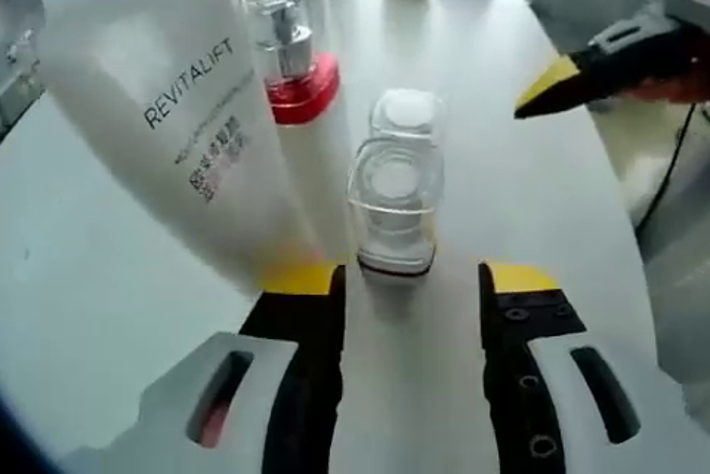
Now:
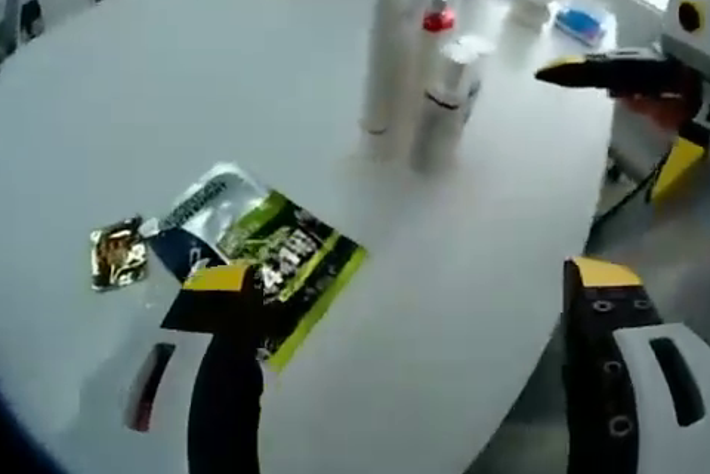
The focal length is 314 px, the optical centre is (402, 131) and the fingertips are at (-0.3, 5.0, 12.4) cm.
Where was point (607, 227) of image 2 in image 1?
[653, 221]
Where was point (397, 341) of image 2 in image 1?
out of view
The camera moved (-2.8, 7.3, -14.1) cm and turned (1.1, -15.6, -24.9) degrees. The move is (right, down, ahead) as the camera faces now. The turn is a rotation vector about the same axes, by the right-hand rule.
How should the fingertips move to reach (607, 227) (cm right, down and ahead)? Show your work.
In image 1: (653, 221)
Lens distortion: too large to triangulate
Depth ~ 26.7 cm
Right of the camera ~ 21.6 cm
Down from the camera ~ 10.1 cm
Offset = (right, down, depth) - fingertips = (21.6, 10.1, 26.7) - (-0.3, 5.0, 12.4) = (21.9, 5.1, 14.3) cm
Would closing now pinch that exact spot? no
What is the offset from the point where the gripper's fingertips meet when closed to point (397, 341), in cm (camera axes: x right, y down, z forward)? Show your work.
In image 1: out of view, so can't triangulate
Depth ~ 18.1 cm
Right of the camera ~ -0.3 cm
Down from the camera ~ 14.5 cm
Offset = (right, down, depth) - fingertips = (-0.3, 14.5, 18.1) - (-0.3, 5.0, 12.4) = (0.0, 9.5, 5.7) cm
Would closing now pinch that exact spot? no
